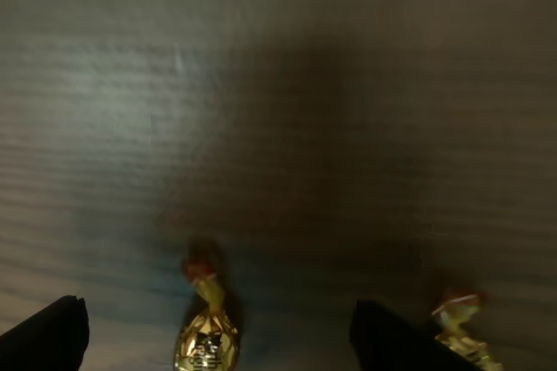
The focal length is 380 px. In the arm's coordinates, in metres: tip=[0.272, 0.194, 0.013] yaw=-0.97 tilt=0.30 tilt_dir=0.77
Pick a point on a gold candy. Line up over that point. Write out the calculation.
Gold candy: at (205, 349)
Where the gripper would land: (230, 260)
Error right in the image ≈ -0.007 m
Error up in the image ≈ -0.028 m
Image right, in the arm's axes = (cos(yaw), sin(yaw)) = (cos(-0.97), sin(-0.97)) = (0.565, -0.825)
Image up, in the arm's axes = (-sin(yaw), cos(yaw)) = (0.825, 0.565)
Move = error right * image right + error up * image up = -0.007 * (0.565, -0.825) + (-0.028) * (0.825, 0.565) = (-0.027, -0.010) m
Target = tip + move = (0.272, 0.194) + (-0.027, -0.010) = (0.245, 0.184) m
Distance to move = sqrt((-0.027)^2 + (-0.010)^2) = 0.029 m
Already lined up (within 0.02 m)? 0.029 >= 0.02, so no
